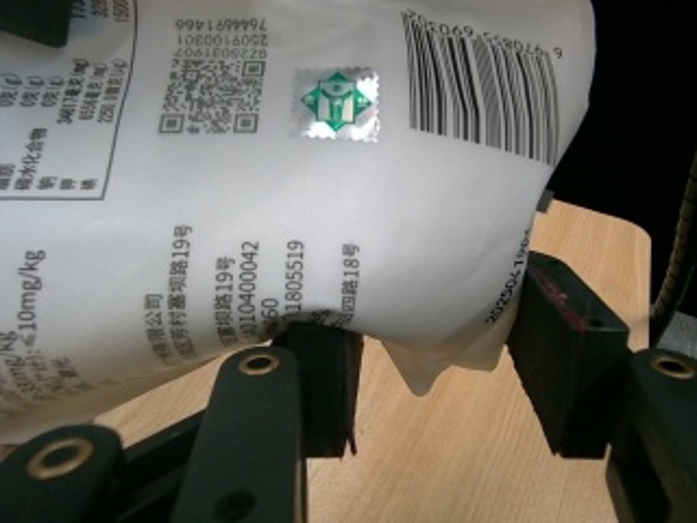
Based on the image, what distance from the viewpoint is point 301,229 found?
0.239 feet

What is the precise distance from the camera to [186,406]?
0.892 ft

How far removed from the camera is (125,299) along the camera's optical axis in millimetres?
74

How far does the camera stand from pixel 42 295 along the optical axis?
0.07m

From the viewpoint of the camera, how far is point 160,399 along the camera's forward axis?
10.54 inches

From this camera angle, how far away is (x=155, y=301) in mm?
75

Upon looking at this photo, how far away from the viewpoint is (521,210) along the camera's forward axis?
7.9cm

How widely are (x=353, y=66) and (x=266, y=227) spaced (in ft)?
0.10

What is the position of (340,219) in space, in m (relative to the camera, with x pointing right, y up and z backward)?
(-0.001, 0.006, -0.073)

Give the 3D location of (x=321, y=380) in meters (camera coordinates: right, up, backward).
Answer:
(-0.004, -0.019, -0.075)

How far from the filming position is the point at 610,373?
68 millimetres

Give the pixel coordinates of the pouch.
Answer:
(255, 164)
